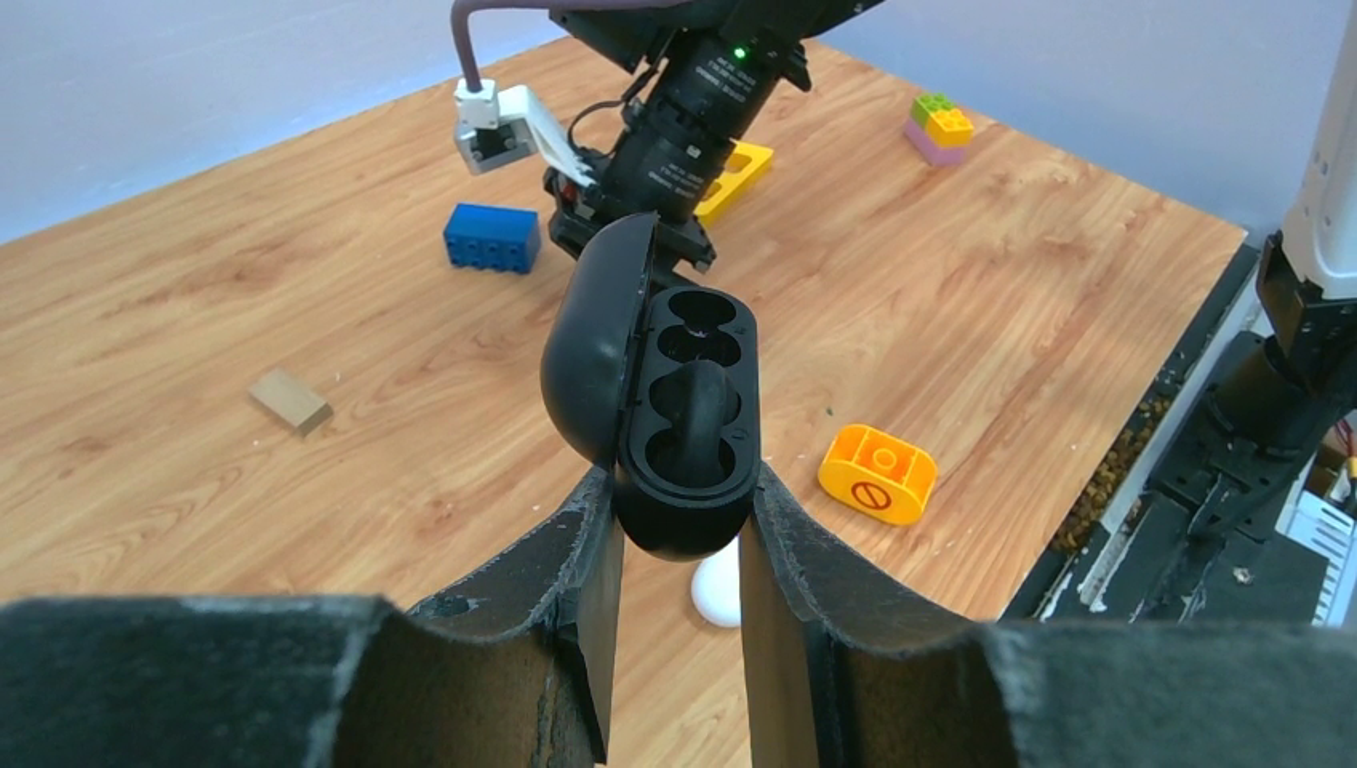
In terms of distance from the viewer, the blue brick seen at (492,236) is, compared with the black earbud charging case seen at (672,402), farther.
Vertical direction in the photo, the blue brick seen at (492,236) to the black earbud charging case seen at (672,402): down.
